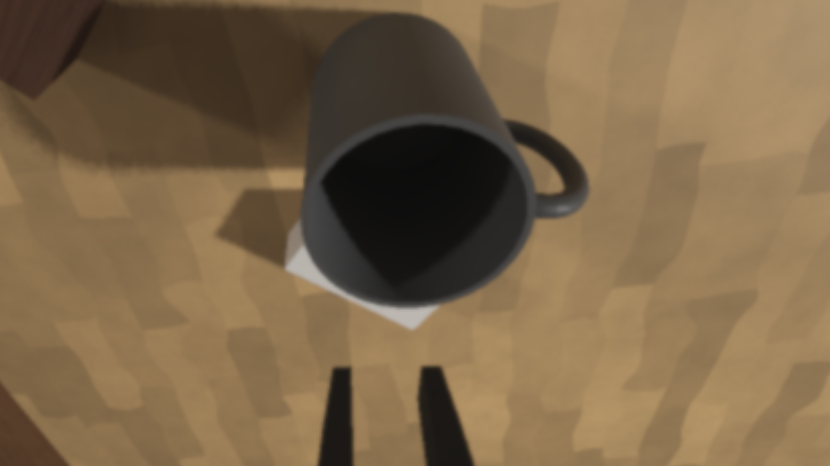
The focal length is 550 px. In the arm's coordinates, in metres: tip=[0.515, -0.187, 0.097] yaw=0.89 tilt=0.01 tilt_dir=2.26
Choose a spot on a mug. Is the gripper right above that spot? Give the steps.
Mug: at (419, 181)
Where the gripper would land: (361, 102)
Gap right in the picture ≈ 0.030 m
Gap up in the picture ≈ -0.037 m
Picture right, in the arm's axes = (cos(yaw), sin(yaw)) = (cos(0.89), sin(0.89)) = (0.629, 0.777)
Picture up, in the arm's axes = (-sin(yaw), cos(yaw)) = (-0.777, 0.629)
Move = gap right × picture right + gap up × picture up = 0.030 × (0.629, 0.777) + (-0.037) × (-0.777, 0.629) = (0.048, 0.000) m
New position = tip + move = (0.515, -0.187) + (0.048, 0.000) = (0.563, -0.187) m
Length of the move = √(0.048² + 0.000²) = 0.048 m
Lined up (within 0.02 m)? 0.048 ≥ 0.02, so no
